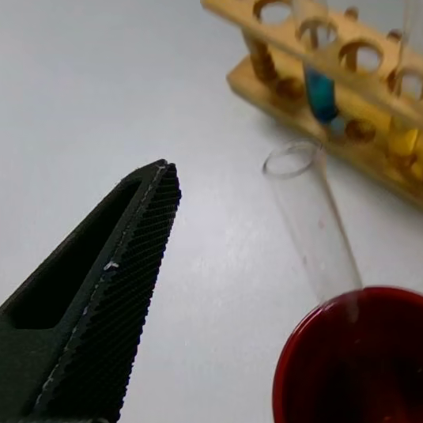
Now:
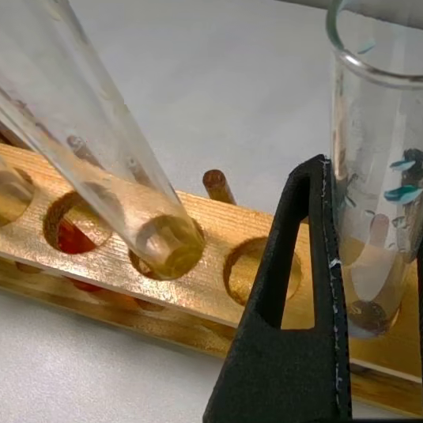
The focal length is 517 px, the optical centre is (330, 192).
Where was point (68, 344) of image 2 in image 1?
out of view
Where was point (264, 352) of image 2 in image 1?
on the gripper
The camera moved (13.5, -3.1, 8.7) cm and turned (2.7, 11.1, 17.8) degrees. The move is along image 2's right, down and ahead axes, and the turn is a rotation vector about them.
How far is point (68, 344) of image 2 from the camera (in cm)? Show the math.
Match in image 1: out of view, so can't triangulate
Estimated depth ≈ 22.6 cm
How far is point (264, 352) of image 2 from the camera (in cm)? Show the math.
Match in image 1: it moves with the camera, so can't triangulate
Estimated depth ≈ 8.9 cm
